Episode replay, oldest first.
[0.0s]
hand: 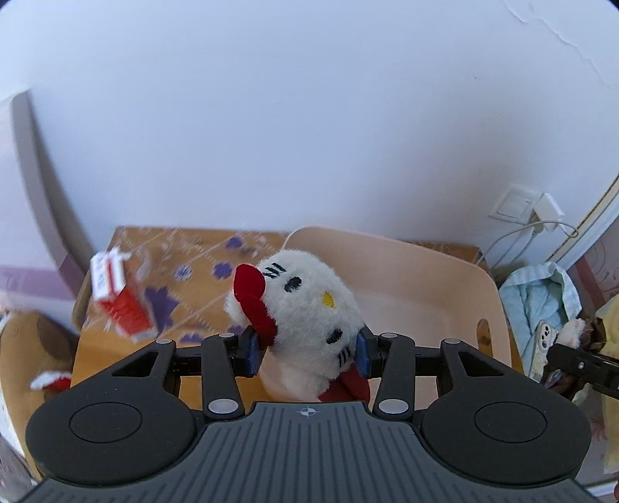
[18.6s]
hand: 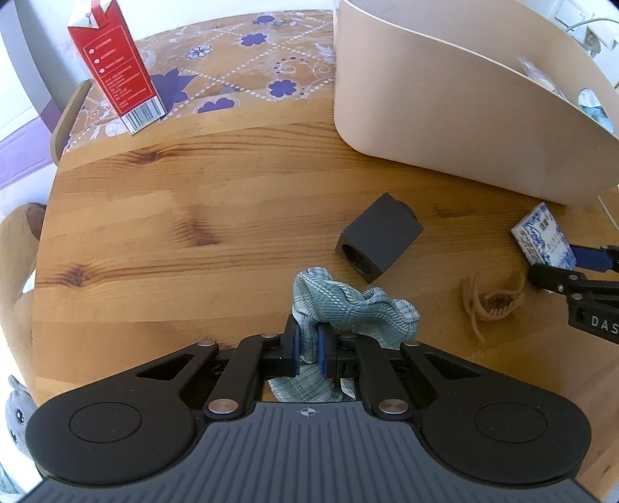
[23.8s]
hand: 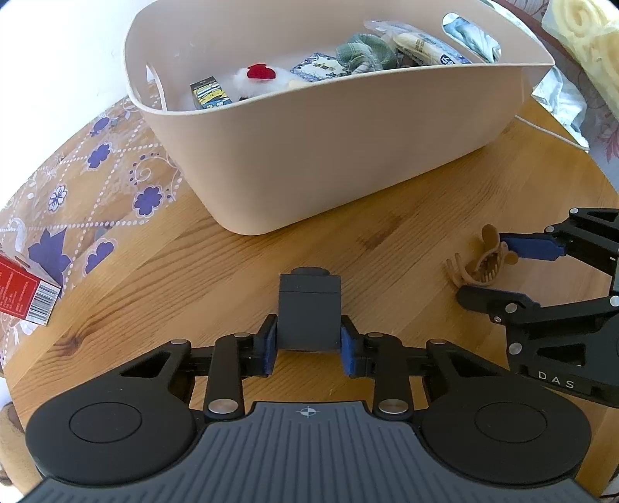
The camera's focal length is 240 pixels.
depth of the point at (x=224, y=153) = 80 mm
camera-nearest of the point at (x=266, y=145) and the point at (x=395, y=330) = the point at (x=266, y=145)
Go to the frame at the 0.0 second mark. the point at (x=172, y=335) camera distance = 309 mm
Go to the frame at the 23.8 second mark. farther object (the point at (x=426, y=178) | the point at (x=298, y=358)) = the point at (x=426, y=178)
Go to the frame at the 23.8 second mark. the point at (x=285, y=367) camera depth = 129 mm
